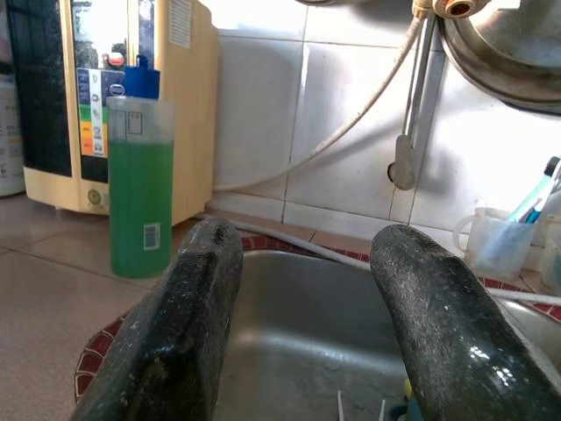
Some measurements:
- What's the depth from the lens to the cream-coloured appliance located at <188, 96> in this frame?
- 41.8cm.
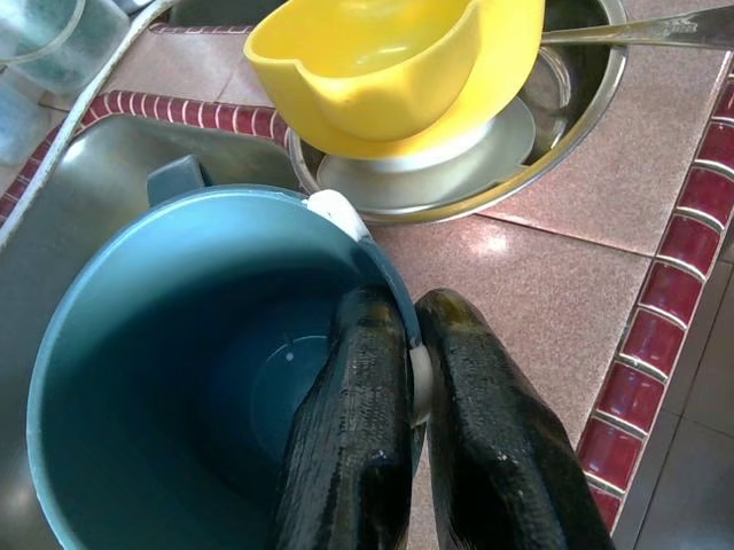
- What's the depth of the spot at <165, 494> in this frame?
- 8.7cm.
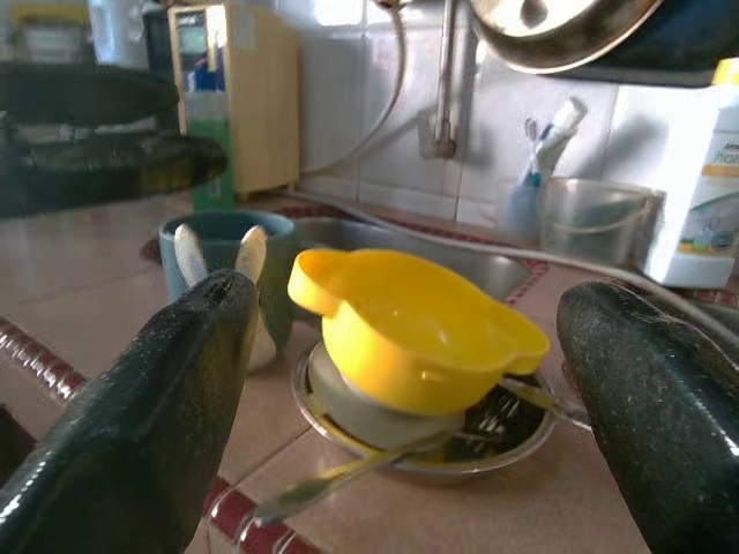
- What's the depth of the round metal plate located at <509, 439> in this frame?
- 22.5cm.
